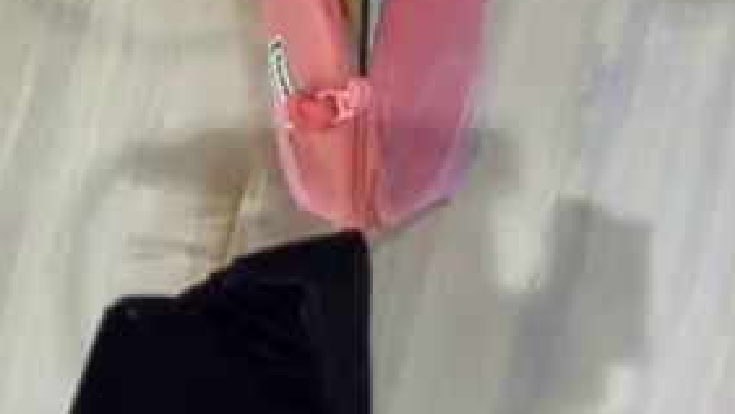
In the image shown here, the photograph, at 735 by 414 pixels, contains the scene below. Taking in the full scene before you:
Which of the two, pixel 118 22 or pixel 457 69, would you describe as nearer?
pixel 457 69

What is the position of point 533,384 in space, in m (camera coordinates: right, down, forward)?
(0.076, 0.081, 0.438)

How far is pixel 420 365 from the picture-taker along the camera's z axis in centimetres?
43.6

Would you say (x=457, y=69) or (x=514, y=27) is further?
(x=514, y=27)

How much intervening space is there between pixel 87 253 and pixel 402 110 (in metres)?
0.17

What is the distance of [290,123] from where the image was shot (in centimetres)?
38.4

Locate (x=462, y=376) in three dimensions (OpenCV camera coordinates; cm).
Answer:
(4.4, 7.8, 43.7)

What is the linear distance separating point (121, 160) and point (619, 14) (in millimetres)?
240

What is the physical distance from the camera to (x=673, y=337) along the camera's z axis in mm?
440

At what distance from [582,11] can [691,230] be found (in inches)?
4.48

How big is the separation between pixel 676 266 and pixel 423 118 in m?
0.15

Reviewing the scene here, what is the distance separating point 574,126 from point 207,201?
0.569ft

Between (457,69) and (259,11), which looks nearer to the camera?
(457,69)

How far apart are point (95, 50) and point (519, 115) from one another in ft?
0.65

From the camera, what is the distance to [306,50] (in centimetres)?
35.5

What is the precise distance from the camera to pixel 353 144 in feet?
1.15

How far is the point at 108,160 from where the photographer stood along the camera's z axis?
17.04 inches

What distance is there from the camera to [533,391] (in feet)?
1.44

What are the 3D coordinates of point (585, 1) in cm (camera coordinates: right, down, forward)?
(10.2, -9.6, 44.2)

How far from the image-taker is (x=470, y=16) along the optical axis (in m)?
0.39

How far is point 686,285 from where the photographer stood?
0.44m
